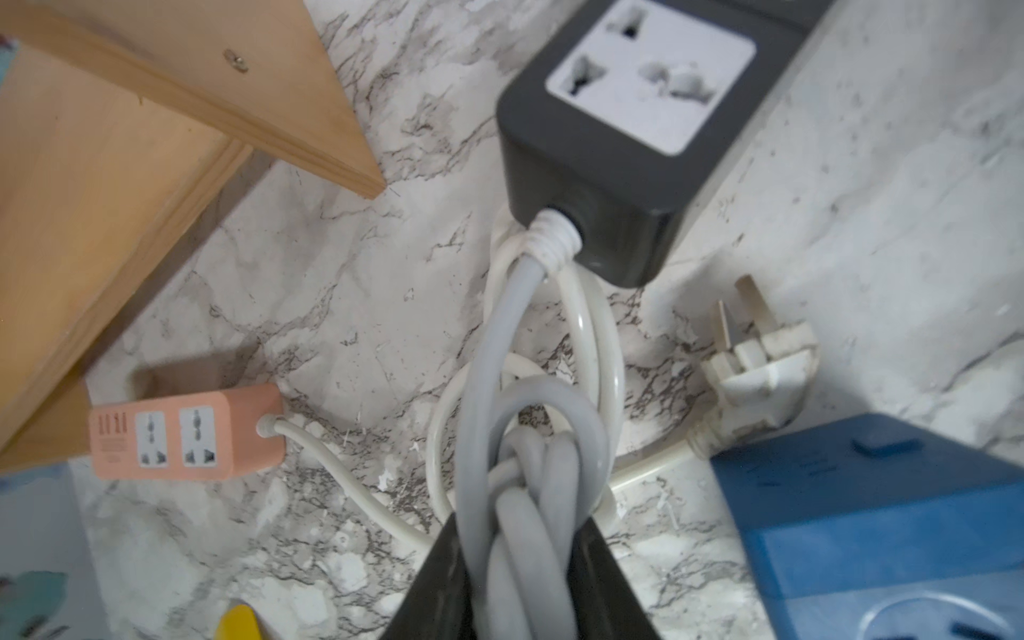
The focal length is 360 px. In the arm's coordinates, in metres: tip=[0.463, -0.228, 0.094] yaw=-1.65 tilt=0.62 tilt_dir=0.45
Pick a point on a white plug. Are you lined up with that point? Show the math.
White plug: at (759, 372)
Going straight down, the gripper lands at: (516, 529)
Offset right in the picture ≈ 0.068 m
Offset up in the picture ≈ 0.038 m
Picture right, in the arm's axes = (cos(yaw), sin(yaw)) = (cos(-1.65), sin(-1.65)) = (-0.079, -0.997)
Picture up, in the arm's axes = (-sin(yaw), cos(yaw)) = (0.997, -0.079)
Move = offset right × picture right + offset up × picture up = 0.068 × (-0.079, -0.997) + 0.038 × (0.997, -0.079) = (0.033, -0.071) m
Target = tip + move = (0.463, -0.228) + (0.033, -0.071) = (0.496, -0.299) m
Distance to move = √(0.033² + (-0.071)²) = 0.078 m
Lined up (within 0.02 m)? 0.078 ≥ 0.02, so no
